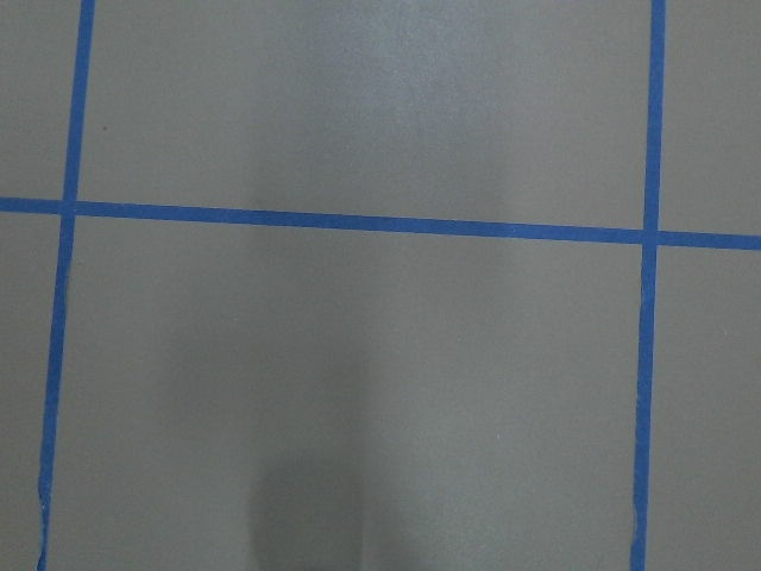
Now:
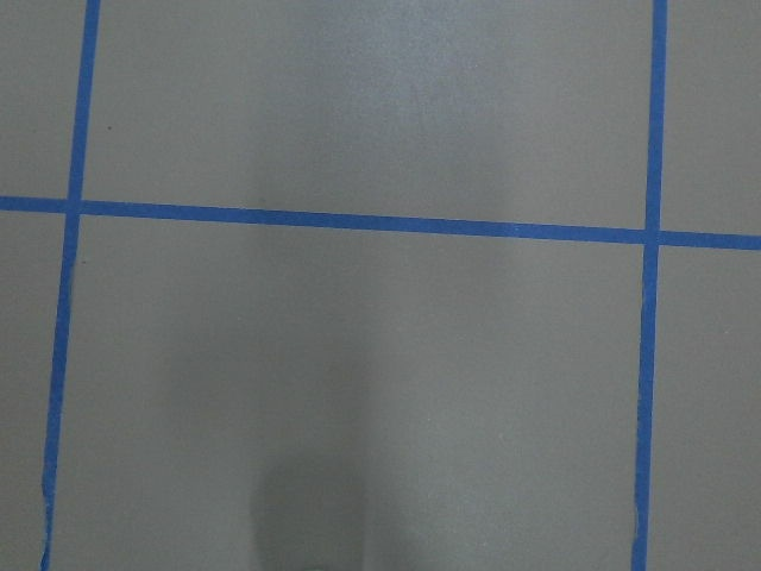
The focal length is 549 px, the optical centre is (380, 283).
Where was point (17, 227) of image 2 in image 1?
[12, 229]
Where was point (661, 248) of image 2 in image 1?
[660, 247]
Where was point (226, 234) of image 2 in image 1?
[223, 235]
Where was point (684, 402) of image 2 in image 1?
[683, 403]
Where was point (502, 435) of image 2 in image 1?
[500, 437]
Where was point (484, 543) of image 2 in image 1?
[482, 544]
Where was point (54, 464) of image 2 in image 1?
[50, 466]
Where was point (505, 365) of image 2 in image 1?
[504, 366]
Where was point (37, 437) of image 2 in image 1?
[33, 439]
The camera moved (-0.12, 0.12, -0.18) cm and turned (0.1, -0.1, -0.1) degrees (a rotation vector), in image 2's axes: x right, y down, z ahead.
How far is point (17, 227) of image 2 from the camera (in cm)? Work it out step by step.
Same point in image 1: (12, 229)
Lens distortion: small
With the camera's turn undone = (12, 229) rotated by (-0.1, 0.1, 0.1) degrees = (14, 229)
Parallax in x = 14 - 17 = -3 px, too small to triangulate
Depth by eye ≈ 38.4 cm
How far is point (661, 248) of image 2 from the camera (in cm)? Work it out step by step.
Same point in image 1: (660, 247)
Lens distortion: small
With the camera's turn undone = (660, 247) rotated by (-0.1, 0.1, 0.1) degrees = (661, 248)
Parallax in x = 661 - 661 = 0 px, too small to triangulate
Depth by eye ≈ 37.7 cm
